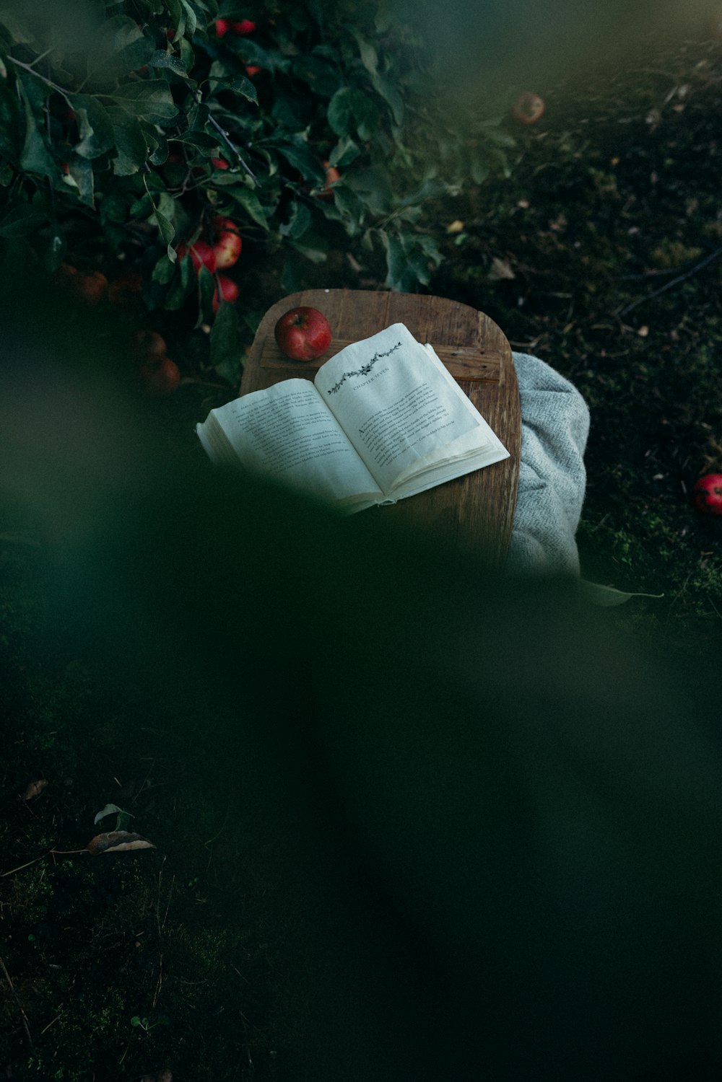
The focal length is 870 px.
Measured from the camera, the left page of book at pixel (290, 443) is 75 centimetres away.
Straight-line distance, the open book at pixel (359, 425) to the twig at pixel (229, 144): 31 centimetres.
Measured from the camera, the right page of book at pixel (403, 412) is 76 centimetres away.
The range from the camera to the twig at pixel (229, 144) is 83 centimetres.
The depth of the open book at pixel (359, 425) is 76 centimetres.
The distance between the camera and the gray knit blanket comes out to 85 centimetres.
